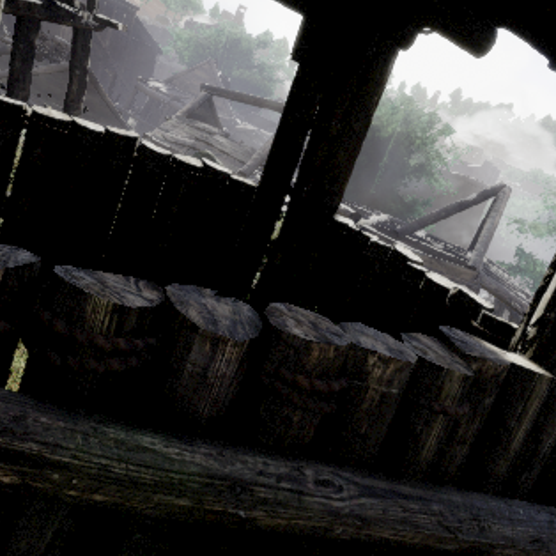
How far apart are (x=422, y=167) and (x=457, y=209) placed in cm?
1327

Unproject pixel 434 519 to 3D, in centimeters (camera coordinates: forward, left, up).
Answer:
(190, -53, -82)

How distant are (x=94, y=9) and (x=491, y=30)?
37.0 feet

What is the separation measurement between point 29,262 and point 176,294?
0.39 metres

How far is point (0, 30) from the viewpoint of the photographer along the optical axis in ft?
122

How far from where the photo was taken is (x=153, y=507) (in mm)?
1380

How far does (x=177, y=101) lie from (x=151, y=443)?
48.2m

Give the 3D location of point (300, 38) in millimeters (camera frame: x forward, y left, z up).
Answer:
(4942, -179, 2018)

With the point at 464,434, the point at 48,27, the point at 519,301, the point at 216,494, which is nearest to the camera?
the point at 216,494

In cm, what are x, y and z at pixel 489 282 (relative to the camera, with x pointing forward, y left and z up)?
(1973, -723, -21)

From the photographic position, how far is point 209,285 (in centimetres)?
524

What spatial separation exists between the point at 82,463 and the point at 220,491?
38 cm

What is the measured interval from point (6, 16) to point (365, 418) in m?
57.8

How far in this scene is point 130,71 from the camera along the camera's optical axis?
61.0 meters

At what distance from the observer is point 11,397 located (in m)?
1.26

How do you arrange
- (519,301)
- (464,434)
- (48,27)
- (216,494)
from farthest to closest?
(48,27) → (519,301) → (464,434) → (216,494)

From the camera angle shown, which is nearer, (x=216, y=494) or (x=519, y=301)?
(x=216, y=494)

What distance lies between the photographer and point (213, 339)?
1.46 meters

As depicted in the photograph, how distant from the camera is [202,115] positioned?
2732 cm

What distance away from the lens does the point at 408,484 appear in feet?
6.21

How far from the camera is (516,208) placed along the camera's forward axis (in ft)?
252

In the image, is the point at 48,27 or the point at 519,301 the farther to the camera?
the point at 48,27

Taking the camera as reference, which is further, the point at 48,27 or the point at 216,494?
the point at 48,27
